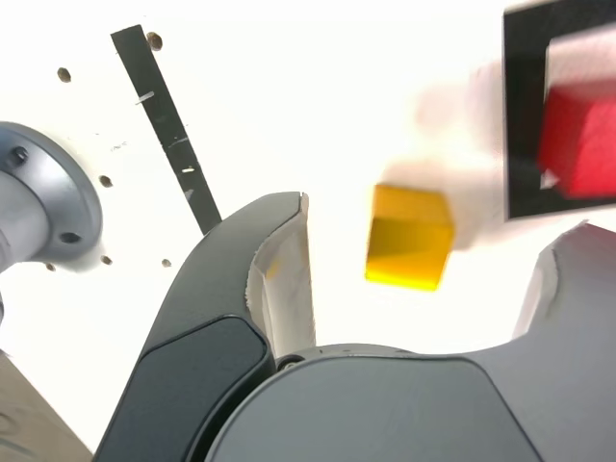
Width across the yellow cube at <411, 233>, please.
The yellow cube at <411, 233> measures 3.9 cm across.
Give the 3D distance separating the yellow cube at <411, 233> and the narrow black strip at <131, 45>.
Taking depth into account, the yellow cube at <411, 233> and the narrow black strip at <131, 45> are 17.9 cm apart.
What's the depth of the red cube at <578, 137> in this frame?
The red cube at <578, 137> has a depth from the camera of 15.1 cm.
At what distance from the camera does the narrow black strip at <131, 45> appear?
In this image, the depth of the narrow black strip at <131, 45> is roughly 20.2 cm.
